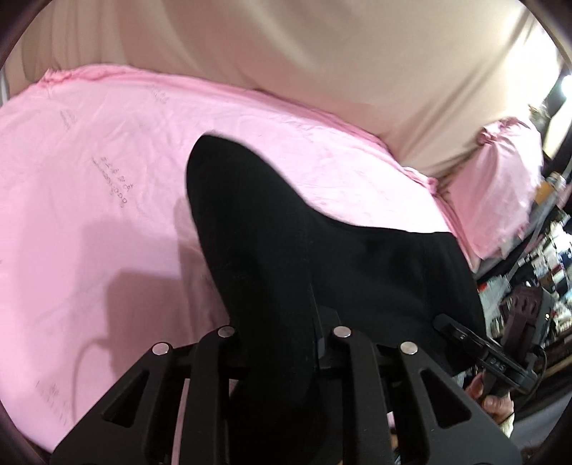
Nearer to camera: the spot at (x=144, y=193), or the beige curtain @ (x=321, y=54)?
The spot at (x=144, y=193)
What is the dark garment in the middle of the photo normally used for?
It is normally worn as clothing.
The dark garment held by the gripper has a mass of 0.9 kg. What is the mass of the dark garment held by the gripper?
0.9 kg
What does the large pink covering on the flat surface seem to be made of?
Fabric
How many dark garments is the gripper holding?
Just one
